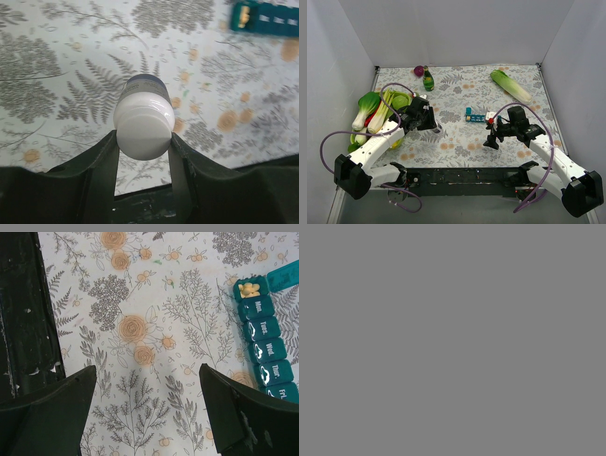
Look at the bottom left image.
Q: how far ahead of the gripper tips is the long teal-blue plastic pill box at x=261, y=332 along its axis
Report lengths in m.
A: 0.083m
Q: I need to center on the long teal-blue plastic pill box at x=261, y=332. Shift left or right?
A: Right
